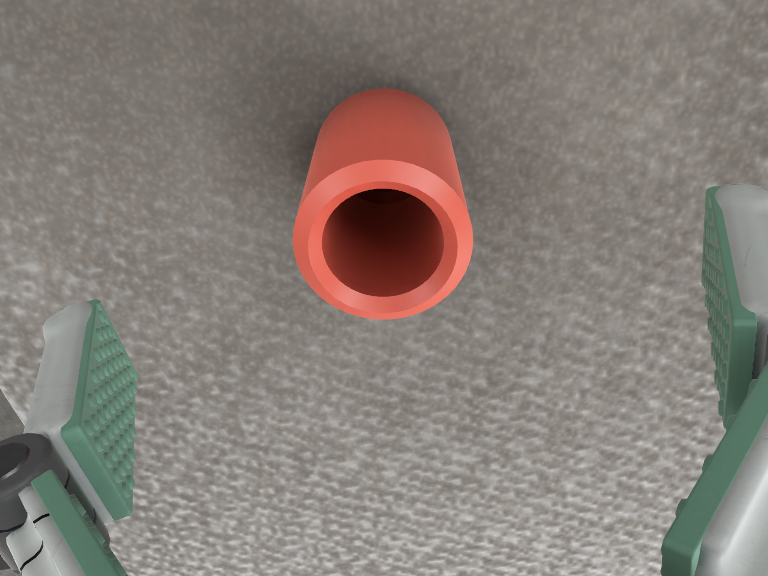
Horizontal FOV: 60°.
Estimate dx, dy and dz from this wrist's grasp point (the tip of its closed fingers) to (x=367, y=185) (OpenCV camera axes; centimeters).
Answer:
(-0.7, -2.4, -0.5)

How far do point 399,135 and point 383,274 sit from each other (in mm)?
37

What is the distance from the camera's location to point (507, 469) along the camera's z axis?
288 mm

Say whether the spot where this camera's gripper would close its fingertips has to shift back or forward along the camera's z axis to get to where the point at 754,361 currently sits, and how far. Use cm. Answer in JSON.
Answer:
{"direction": "back", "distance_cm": 4.8}

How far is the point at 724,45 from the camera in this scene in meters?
0.196

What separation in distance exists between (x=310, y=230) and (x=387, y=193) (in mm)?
68

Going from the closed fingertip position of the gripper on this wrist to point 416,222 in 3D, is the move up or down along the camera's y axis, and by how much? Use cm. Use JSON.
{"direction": "up", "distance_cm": 2.0}

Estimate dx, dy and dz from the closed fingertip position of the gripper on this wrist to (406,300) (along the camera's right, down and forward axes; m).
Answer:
(0.002, 0.003, 0.012)

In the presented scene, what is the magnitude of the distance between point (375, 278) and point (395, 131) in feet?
0.127

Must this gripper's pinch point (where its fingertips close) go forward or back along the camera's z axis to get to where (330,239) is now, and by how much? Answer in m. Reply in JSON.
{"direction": "forward", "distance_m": 0.019}

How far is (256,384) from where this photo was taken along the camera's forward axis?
26.4cm

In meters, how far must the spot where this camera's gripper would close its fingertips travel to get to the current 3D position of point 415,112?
0.058

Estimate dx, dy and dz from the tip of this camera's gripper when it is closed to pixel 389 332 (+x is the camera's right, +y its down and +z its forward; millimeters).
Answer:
(-1, 17, 92)

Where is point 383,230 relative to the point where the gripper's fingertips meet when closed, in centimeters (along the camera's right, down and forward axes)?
(-0.3, -1.8, 4.5)

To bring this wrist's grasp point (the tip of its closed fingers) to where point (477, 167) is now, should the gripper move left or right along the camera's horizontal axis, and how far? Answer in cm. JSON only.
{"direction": "right", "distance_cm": 2.7}

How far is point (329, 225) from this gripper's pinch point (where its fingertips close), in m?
0.033

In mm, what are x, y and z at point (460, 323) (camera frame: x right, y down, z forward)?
(28, 13, 248)

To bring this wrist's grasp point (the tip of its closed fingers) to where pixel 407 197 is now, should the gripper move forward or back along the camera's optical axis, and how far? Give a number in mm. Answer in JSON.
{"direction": "forward", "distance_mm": 60}

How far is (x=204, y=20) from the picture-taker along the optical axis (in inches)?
7.59

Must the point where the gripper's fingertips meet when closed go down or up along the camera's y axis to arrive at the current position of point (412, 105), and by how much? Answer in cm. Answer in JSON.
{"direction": "up", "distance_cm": 5.3}
